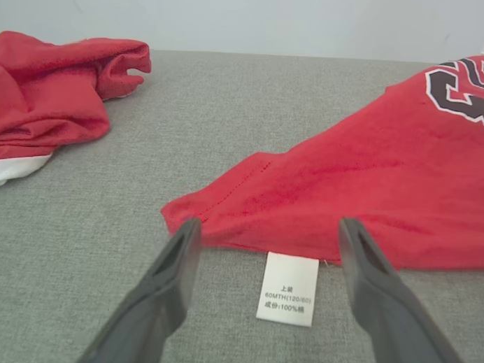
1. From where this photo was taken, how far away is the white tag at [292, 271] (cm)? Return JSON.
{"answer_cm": 17.4}
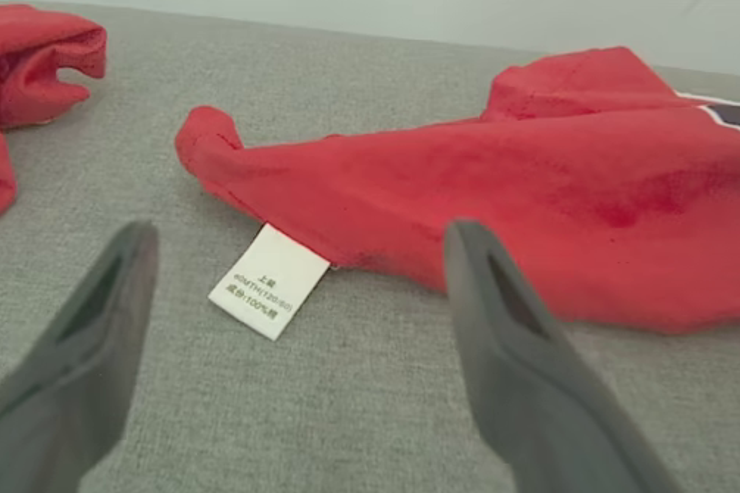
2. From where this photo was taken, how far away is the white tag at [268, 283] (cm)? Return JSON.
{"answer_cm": 23.3}
